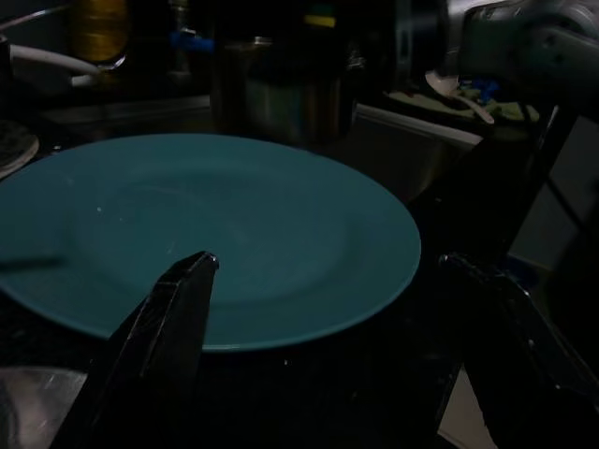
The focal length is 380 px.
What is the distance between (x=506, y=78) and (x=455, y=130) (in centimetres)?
44.1

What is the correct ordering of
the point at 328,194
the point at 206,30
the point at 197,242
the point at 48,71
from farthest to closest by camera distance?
the point at 206,30, the point at 48,71, the point at 328,194, the point at 197,242

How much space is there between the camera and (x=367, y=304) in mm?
159

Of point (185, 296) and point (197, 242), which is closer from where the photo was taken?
point (185, 296)

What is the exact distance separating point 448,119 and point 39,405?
711mm

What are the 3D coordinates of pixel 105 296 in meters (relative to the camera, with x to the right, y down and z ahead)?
(-0.081, 0.033, 0.150)

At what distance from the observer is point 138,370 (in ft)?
0.209

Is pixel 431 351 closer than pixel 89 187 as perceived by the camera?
Yes

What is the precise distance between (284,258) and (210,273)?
0.103 meters

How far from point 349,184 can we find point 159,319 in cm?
20.6

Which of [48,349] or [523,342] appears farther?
[48,349]

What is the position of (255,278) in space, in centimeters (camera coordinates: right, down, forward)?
(-2.5, 3.1, 18.7)

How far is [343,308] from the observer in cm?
15.8

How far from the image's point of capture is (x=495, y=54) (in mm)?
253

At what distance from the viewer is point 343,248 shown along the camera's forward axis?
21.4cm

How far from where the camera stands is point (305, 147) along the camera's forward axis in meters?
0.333

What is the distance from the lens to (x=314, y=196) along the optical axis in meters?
0.263

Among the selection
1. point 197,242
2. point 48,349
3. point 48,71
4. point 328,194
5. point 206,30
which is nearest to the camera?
point 48,349

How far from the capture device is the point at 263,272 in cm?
19.1

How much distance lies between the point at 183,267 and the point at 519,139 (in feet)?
2.004

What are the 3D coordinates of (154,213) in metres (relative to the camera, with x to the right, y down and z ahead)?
(-0.091, -0.001, 0.225)

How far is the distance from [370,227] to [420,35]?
138mm

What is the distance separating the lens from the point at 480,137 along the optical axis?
656 mm
